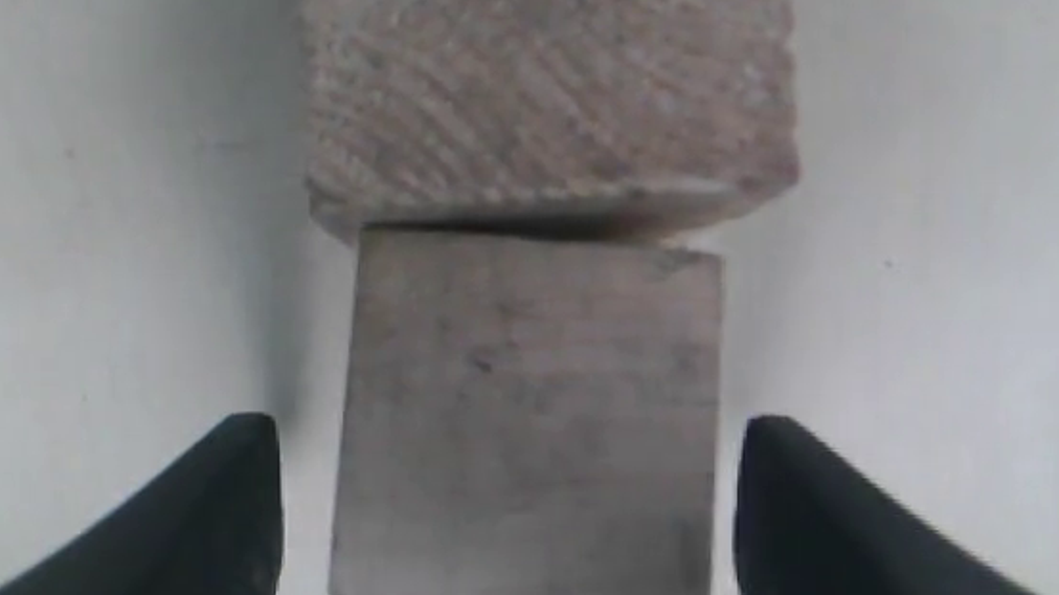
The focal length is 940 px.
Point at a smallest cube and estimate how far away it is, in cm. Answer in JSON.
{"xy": [525, 423], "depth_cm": 9.4}
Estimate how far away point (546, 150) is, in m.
0.089
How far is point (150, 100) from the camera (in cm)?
13.9
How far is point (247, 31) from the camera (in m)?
0.140
